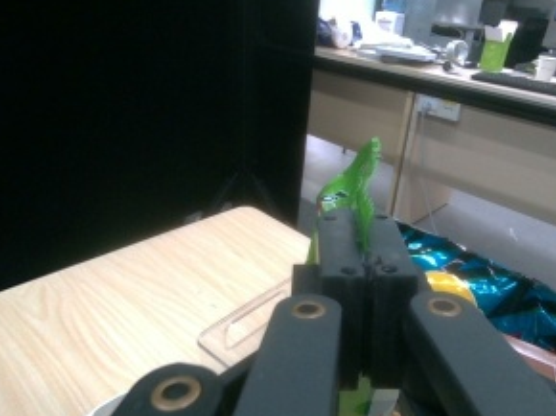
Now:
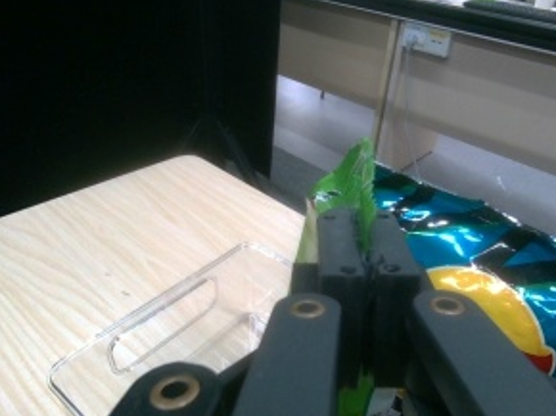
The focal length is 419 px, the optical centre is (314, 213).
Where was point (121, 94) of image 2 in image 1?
[174, 152]
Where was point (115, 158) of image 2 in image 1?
[164, 205]
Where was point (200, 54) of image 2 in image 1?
[241, 118]
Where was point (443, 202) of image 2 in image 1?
[432, 239]
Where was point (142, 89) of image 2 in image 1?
[191, 147]
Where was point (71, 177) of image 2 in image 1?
[127, 221]
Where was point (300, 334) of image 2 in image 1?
on the gripper
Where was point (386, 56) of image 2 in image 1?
[403, 119]
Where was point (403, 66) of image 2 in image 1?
[419, 128]
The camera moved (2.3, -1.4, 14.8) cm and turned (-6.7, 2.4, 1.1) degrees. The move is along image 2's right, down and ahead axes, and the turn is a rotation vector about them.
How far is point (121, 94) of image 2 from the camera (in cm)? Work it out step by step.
Match in image 1: (174, 152)
Lens distortion: small
With the camera's turn undone = (174, 152) rotated by (6.7, -2.4, -1.1) degrees = (149, 103)
Shift in x = 149 - 121 = 28 px
Pixels from centre = 149 - 314 = -165 px
Depth = (focal length · move right - pixels from centre · move ahead) / shift = (419 · 2.3 - (-165) · 14.8) / 28 = (963.7 - (-2442)) / 28 = 3405.7 / 28 = 121.6 cm
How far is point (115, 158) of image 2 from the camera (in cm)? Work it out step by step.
Match in image 1: (164, 205)
Lens distortion: small
With the camera's turn undone = (164, 205) rotated by (6.7, -2.4, -1.1) degrees = (142, 158)
Shift in x = 142 - 115 = 27 px
Pixels from centre = 142 - 314 = -172 px
Depth = (focal length · move right - pixels from centre · move ahead) / shift = (419 · 2.3 - (-172) · 14.8) / 27 = (963.7 - (-2545.6)) / 27 = 3509.3 / 27 = 130.0 cm
